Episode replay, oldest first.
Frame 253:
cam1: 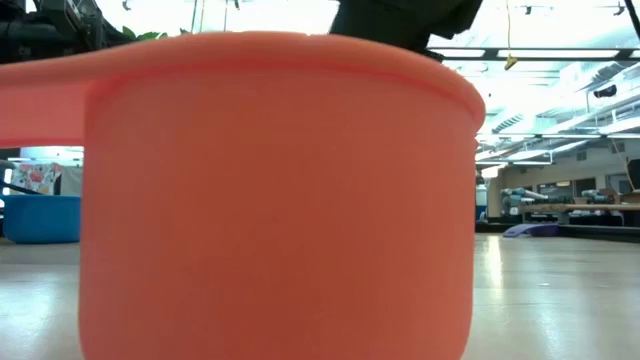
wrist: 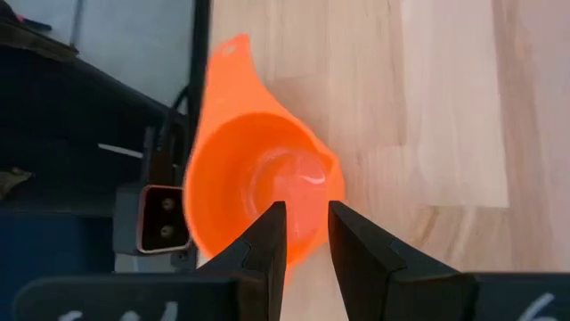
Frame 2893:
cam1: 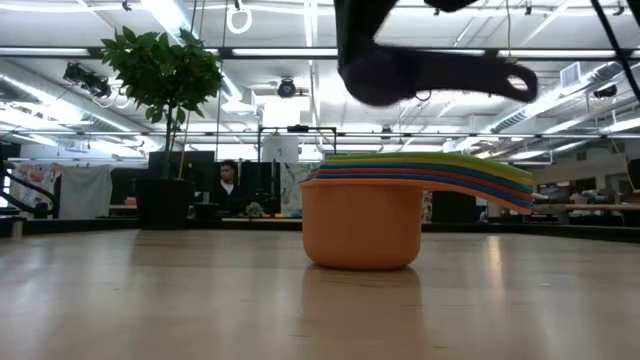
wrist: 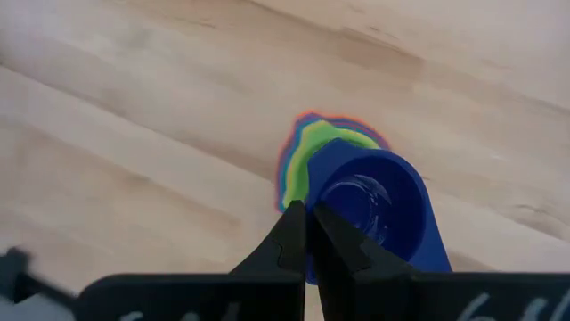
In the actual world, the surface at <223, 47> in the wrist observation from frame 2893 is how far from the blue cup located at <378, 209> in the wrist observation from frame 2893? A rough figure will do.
approx 200 millimetres
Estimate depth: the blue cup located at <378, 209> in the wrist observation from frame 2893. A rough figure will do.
Its depth is about 133 millimetres.
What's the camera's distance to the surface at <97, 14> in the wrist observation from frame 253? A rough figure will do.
Its depth is about 1819 millimetres.
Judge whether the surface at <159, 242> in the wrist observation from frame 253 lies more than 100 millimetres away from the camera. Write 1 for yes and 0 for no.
1
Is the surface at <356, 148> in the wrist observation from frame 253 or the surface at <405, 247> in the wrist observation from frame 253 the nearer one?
The surface at <405, 247> in the wrist observation from frame 253 is closest.
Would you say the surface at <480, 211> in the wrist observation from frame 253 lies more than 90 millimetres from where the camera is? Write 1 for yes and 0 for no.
1
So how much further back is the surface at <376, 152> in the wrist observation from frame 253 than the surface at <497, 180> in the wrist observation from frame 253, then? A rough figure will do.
My estimate is 28 millimetres.
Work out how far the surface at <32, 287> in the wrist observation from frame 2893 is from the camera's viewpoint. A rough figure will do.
316 millimetres or so.
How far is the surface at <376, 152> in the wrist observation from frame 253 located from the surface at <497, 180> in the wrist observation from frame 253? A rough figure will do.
The distance is about 62 millimetres.
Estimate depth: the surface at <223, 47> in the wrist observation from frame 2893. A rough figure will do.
About 258 millimetres from the camera.
